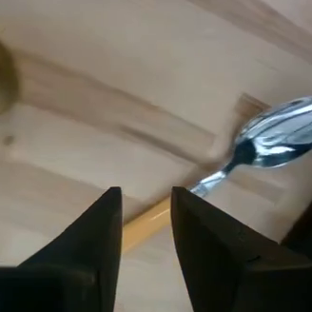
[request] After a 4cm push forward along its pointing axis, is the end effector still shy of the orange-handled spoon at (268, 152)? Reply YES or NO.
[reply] YES.
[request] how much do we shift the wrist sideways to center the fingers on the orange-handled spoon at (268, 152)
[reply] 7.4cm right.
